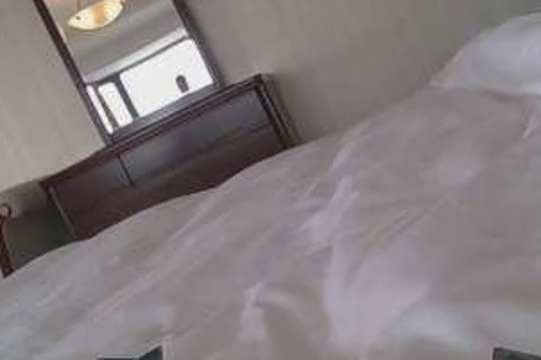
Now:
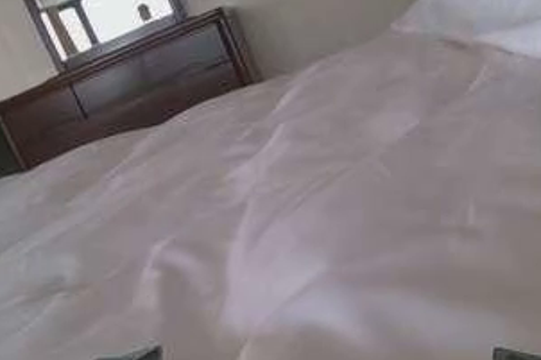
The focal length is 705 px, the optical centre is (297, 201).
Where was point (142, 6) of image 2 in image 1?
[180, 77]
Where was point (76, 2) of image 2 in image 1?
[115, 77]
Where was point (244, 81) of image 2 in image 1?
[286, 143]
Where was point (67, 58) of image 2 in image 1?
[112, 130]
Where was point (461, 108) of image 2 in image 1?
[521, 151]
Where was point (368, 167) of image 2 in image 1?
[446, 206]
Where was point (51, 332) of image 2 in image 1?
out of view
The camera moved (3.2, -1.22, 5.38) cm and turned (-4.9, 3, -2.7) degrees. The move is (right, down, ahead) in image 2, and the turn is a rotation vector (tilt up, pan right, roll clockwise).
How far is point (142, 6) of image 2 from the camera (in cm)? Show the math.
In image 1: (180, 77)
Lens distortion: small
Corrected for the turn = (180, 77) rotated by (4.9, -3, 2.7) degrees = (147, 6)
Parallax in x = 147 - 142 = 5 px, too small to triangulate
Depth ≈ 340.2 cm
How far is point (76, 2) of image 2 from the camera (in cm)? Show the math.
In image 1: (115, 77)
Lens distortion: small
Corrected for the turn = (115, 77) rotated by (4.9, -3, 2.7) degrees = (79, 2)
Parallax in x = 79 - 76 = 3 px, too small to triangulate
Depth ≈ 339.5 cm
